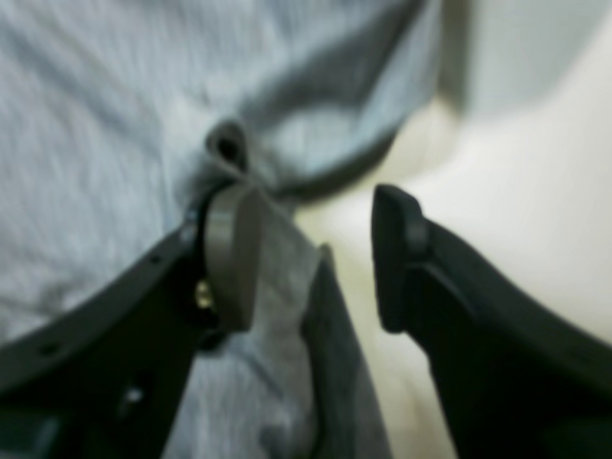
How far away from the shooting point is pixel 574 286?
0.521 ft

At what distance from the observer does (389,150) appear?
0.151 metres

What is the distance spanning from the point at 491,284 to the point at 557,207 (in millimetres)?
117

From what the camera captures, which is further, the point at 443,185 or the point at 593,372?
the point at 443,185

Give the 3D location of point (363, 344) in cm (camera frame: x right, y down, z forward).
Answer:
(2.5, 5.1, 15.3)

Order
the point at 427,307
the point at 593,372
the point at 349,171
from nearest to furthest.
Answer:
the point at 593,372 → the point at 427,307 → the point at 349,171

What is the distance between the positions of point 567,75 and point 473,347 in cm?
14.6

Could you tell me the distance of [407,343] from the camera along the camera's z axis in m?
0.158

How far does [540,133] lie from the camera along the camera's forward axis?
5.95 inches

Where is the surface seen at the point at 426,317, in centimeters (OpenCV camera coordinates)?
(2.9, 2.1, 8.2)

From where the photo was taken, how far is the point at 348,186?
14.5cm

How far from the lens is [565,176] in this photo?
0.153 metres

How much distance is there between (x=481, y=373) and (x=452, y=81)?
0.127m

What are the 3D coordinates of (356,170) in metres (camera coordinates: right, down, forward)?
(0.021, -0.024, 0.144)

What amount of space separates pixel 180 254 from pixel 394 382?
12.1cm

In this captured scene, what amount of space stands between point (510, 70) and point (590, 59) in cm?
3.6

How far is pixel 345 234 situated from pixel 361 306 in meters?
0.032

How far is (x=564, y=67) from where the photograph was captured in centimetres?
14.8

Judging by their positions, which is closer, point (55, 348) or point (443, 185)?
point (55, 348)

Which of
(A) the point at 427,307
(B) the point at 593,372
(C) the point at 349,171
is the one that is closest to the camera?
(B) the point at 593,372

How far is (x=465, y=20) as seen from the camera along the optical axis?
0.479ft

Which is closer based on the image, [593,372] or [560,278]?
[593,372]

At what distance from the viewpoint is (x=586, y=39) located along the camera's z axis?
0.481ft
